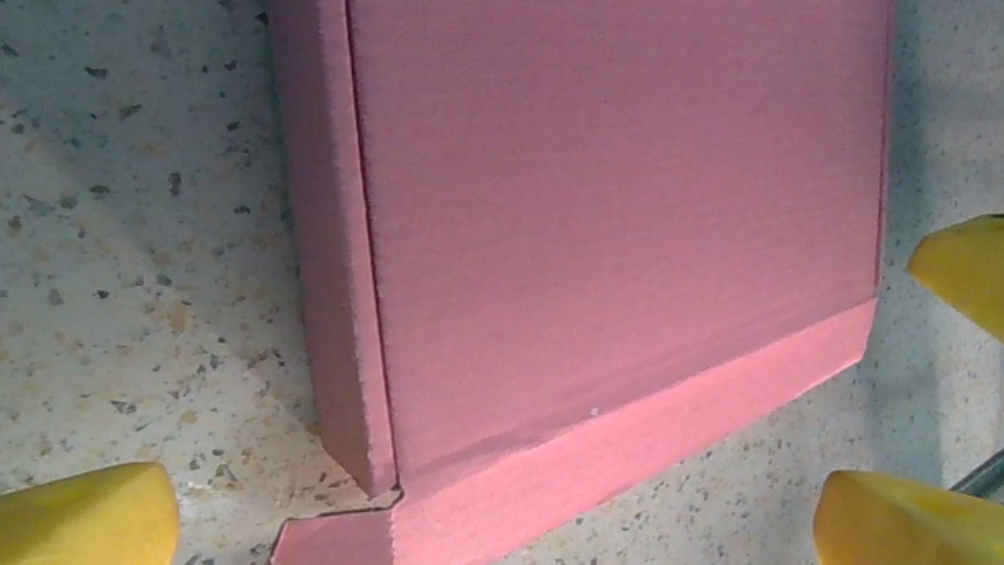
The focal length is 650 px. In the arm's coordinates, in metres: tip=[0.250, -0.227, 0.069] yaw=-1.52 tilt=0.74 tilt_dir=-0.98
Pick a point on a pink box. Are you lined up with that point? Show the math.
Pink box: at (585, 98)
Spot straight below the gripper: (391, 439)
Offset right in the image ≈ 0.045 m
Offset up in the image ≈ 0.065 m
Image right, in the arm's axes = (cos(yaw), sin(yaw)) = (cos(-1.52), sin(-1.52)) = (0.051, -0.999)
Image up, in the arm's axes = (-sin(yaw), cos(yaw)) = (0.999, 0.051)
Move = offset right × image right + offset up × image up = 0.045 × (0.051, -0.999) + 0.065 × (0.999, 0.051) = (0.067, -0.042) m
New position = tip + move = (0.250, -0.227) + (0.067, -0.042) = (0.317, -0.269) m
Length of the move = √(0.067² + (-0.042)²) = 0.079 m
Lined up (within 0.02 m)? 0.079 ≥ 0.02, so no
